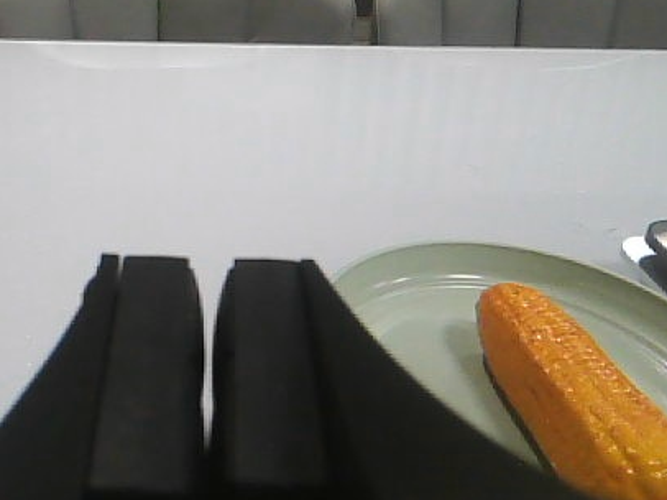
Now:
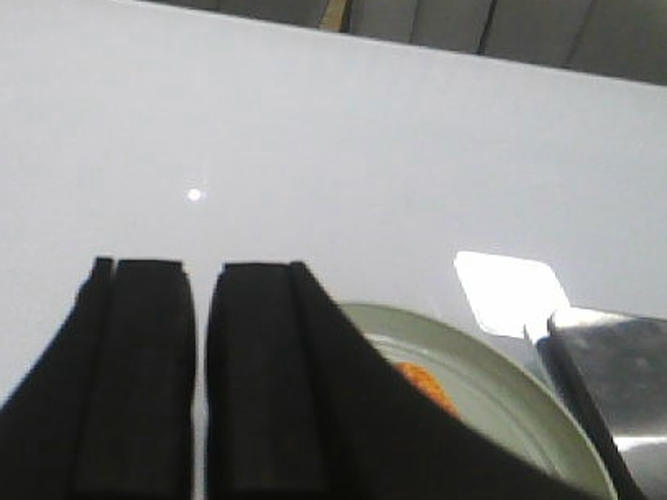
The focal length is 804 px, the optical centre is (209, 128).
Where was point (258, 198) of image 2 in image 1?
[314, 178]
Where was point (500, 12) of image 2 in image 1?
[527, 18]
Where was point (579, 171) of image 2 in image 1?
[645, 122]
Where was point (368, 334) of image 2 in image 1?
[456, 270]
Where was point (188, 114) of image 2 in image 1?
[229, 120]
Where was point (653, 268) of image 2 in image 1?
out of view
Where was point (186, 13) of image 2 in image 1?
[213, 45]
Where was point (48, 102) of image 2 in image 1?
[88, 126]
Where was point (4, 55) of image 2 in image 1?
[39, 95]
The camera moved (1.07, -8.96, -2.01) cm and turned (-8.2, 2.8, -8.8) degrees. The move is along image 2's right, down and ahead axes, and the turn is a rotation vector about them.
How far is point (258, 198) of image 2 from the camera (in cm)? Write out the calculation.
Same point in image 1: (314, 178)
Lens distortion: small
Without the rotation = (314, 178) rotated by (8.2, -2.8, 8.8) degrees = (274, 76)
Disparity in y = 76 - 198 = -122 px
Pixels from centre = 76 - 128 = -52 px
Depth = (focal length · move down - pixels from centre · move ahead) / disparity = (804 · (-8.96) - (-52) · (-2.01)) / (-122) = (-7203.84 - 104.52) / (-122) = -7308.36 / (-122) = 59.9 cm
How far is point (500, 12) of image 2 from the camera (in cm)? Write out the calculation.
Same point in image 1: (527, 18)
Lens distortion: small
Without the rotation = (527, 18) rotated by (8.2, -2.8, 8.8) degrees = (512, -51)
Disparity in y = -51 - 12 = -63 px
Pixels from centre = -51 - 128 = -179 px
Depth = (focal length · move down - pixels from centre · move ahead) / disparity = (804 · (-8.96) - (-179) · (-2.01)) / (-63) = (-7203.84 - 359.79) / (-63) = -7563.63 / (-63) = 120.1 cm
